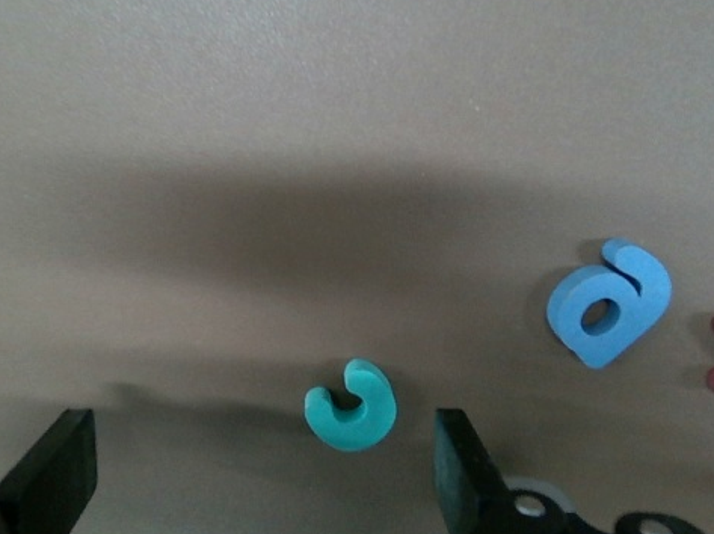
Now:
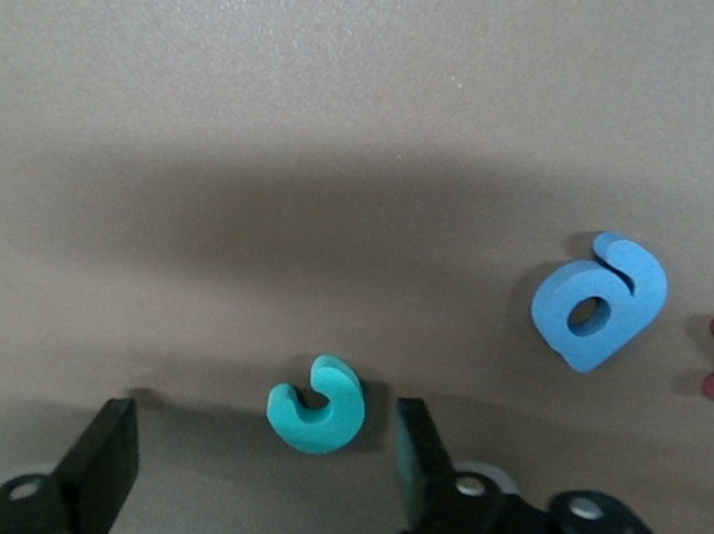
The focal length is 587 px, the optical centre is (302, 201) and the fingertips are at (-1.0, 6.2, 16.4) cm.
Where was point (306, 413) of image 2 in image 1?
[340, 414]
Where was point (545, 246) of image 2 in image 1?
[558, 253]
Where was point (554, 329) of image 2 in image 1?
[569, 329]
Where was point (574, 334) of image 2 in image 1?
[587, 333]
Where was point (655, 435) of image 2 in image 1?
[664, 425]
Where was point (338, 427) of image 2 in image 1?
[372, 426]
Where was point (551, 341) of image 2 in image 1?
[566, 340]
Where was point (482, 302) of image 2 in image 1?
[501, 306]
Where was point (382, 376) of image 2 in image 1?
[408, 375]
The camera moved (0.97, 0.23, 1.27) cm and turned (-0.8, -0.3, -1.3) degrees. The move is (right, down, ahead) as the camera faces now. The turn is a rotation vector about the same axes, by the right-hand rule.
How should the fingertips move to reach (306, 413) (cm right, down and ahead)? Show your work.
Match in image 1: (340, 414)
Lens distortion: small
Corrected for the turn = (340, 414) rotated by (0.8, 0.3, 1.3) degrees = (338, 406)
Parallax in x = 338 − 306 = 32 px
Pixels from centre = 338 − 302 = 36 px
Depth = (focal length × move right − pixels from centre × move ahead) / parallax = (587 × 0.97 − 36 × 1.27) / 32 = (569.39 − 45.72) / 32 = 523.67 / 32 = 16.4 cm
Right of the camera = (x − centre x) × depth / focal length = (306 − 302) × 16.4 / 587 = 0.1 cm
Down from the camera = (y − centre y) × depth / focal length = (413 − 201) × 16.4 / 587 = 5.9 cm
From the fingertips = (right, down, depth) − fingertips = (0.1, 5.9, 16.4) − (-1.0, 6.2, 16.4) = (1.1, -0.3, 0.0) cm
If I closed now, would that point be between the fingertips? yes
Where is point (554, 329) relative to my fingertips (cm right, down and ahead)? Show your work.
Match in image 1: (569, 329)
Lens distortion: small
Corrected for the turn = (569, 329) rotated by (0.8, 0.3, 1.3) degrees = (569, 327)
Parallax in x = 569 − 554 = 15 px
Pixels from centre = 569 − 302 = 267 px
Depth = (focal length × move right − pixels from centre × move ahead) / parallax = (587 × 0.97 − 267 × 1.27) / 15 = (569.39 − 339.09) / 15 = 230.3 / 15 = 15.4 cm
Right of the camera = (x − centre x) × depth / focal length = (554 − 302) × 15.4 / 587 = 6.6 cm
Down from the camera = (y − centre y) × depth / focal length = (329 − 201) × 15.4 / 587 = 3.4 cm
From the fingertips = (right, down, depth) − fingertips = (6.6, 3.4, 15.4) − (-1.0, 6.2, 16.4) = (7.6, -2.8, -1.0) cm
If I closed now, would that point be between the fingertips? no
